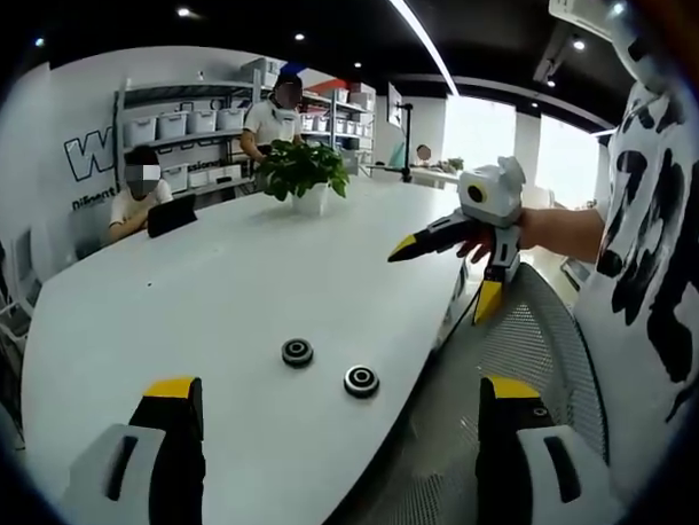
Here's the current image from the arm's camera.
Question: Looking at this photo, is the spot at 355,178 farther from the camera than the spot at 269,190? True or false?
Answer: True

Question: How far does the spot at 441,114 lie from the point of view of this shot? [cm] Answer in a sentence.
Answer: I'd estimate 447 cm.

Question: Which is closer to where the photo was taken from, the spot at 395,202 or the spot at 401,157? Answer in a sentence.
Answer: The spot at 395,202 is closer to the camera.

